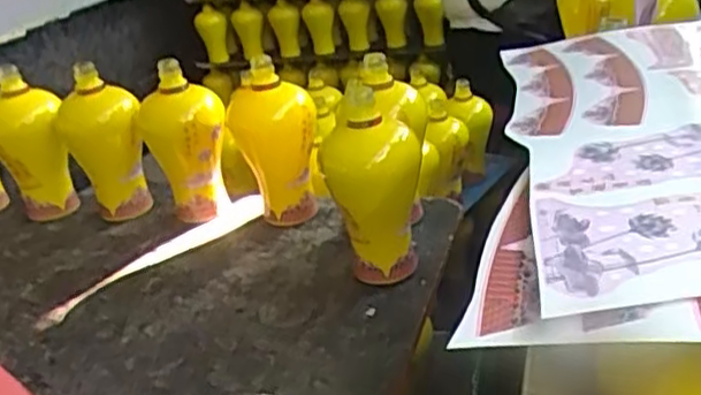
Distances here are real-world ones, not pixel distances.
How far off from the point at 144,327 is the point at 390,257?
0.268 meters

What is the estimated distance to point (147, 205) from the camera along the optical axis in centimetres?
105.1

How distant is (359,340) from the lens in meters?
0.766

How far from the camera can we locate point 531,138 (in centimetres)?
45.7

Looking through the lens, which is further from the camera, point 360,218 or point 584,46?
point 360,218

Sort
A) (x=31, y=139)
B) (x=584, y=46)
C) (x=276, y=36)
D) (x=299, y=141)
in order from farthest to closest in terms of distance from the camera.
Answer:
(x=276, y=36), (x=31, y=139), (x=299, y=141), (x=584, y=46)

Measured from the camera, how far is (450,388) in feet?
2.902

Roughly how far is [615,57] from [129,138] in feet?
2.068

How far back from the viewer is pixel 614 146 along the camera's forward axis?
1.381ft

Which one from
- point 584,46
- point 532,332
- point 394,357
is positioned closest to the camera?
point 532,332

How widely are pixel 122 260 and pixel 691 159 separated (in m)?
0.728

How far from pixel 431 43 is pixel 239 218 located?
3.132 feet

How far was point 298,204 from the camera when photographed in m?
0.969

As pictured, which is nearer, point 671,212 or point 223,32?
point 671,212

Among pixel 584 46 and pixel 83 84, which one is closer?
pixel 584 46

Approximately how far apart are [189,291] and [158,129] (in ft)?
0.687

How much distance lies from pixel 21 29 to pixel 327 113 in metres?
0.954

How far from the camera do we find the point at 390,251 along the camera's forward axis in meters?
0.812

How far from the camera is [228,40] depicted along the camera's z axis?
212.0 cm

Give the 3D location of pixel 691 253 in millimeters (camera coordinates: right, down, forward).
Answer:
(142, 24, 317)

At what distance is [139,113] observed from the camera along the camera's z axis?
952 mm

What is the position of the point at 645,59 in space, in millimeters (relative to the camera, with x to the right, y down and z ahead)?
(208, -97, 534)

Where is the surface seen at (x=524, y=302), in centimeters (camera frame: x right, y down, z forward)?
(7.6, 4.6, 33.5)
